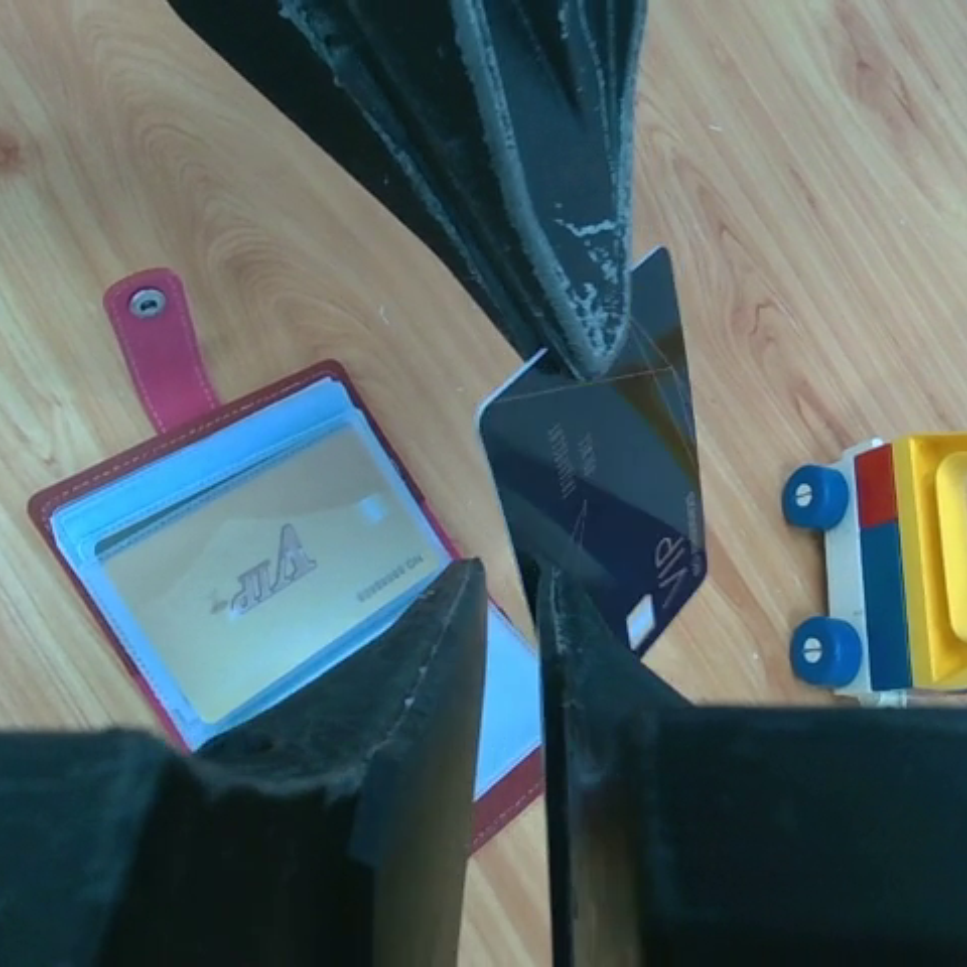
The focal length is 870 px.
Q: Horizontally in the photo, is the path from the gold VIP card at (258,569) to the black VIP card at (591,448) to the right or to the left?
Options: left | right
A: right
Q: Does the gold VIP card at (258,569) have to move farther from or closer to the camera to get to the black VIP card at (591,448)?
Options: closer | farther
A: closer
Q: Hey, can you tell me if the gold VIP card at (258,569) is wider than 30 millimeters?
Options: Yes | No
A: Yes
